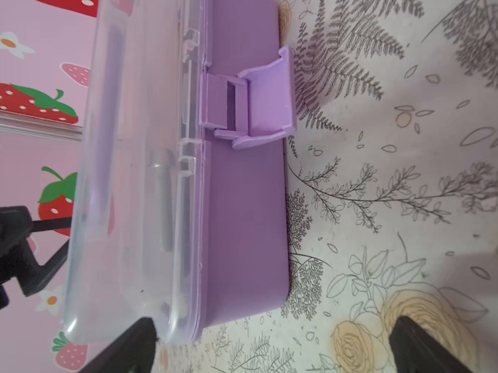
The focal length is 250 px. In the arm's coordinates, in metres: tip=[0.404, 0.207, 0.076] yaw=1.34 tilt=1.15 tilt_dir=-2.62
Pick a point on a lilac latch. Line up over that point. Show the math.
Lilac latch: pixel (265, 99)
Going straight down, the gripper lands at: (371, 313)
Error right in the picture ≈ -0.032 m
Error up in the picture ≈ 0.118 m
Picture right, in the arm's axes = (cos(yaw), sin(yaw)) = (cos(1.34), sin(1.34)) = (0.229, 0.973)
Picture up, in the arm's axes = (-sin(yaw), cos(yaw)) = (-0.973, 0.229)
Move = error right × picture right + error up × picture up = -0.032 × (0.229, 0.973) + 0.118 × (-0.973, 0.229) = (-0.122, -0.004) m
Goal = tip + move = (0.404, 0.207) + (-0.122, -0.004) = (0.282, 0.203) m
Distance to move = √((-0.122)² + (-0.004)²) = 0.122 m
Already lined up (within 0.02 m)? 0.122 ≥ 0.02, so no
